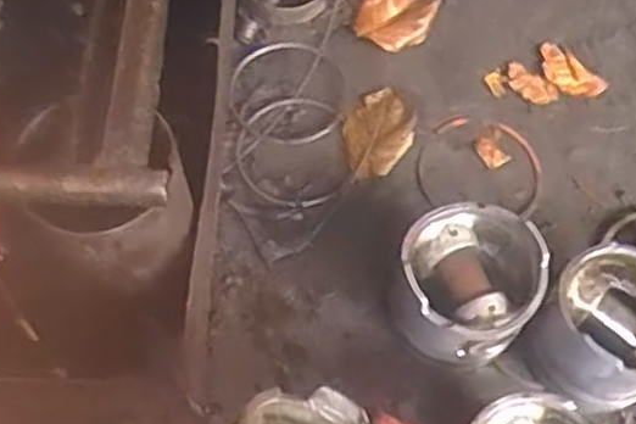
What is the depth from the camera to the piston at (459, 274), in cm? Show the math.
Opposite edges: (467, 202), (467, 366)
Real size across the view ≈ 11.3 cm
Size in pixels = 366 - 202 = 164 px
Focal length ≈ 860 px
Depth = focal length * real size / size in pixels = 860 * 11.3 / 164 = 59.3 cm
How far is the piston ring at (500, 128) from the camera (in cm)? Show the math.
Opposite edges: (414, 166), (541, 166)
Real size across the view ≈ 10.2 cm
Size in pixels = 541 - 414 = 127 px
Depth = focal length * real size / size in pixels = 860 * 10.2 / 127 = 69.1 cm
